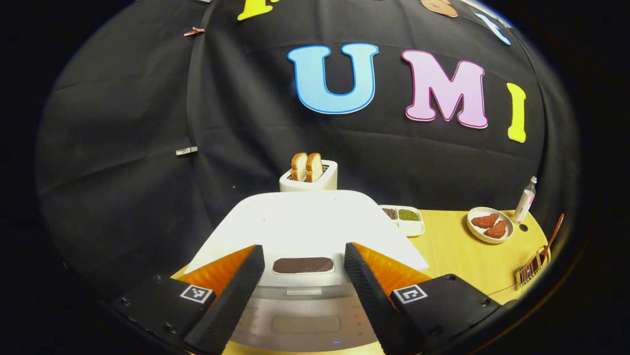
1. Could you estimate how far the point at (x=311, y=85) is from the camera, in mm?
563 millimetres
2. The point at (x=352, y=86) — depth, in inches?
21 inches
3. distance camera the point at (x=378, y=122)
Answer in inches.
22 inches
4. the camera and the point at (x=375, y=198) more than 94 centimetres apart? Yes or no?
No
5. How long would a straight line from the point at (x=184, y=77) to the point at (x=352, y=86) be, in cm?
75 centimetres
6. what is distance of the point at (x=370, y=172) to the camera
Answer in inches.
25 inches
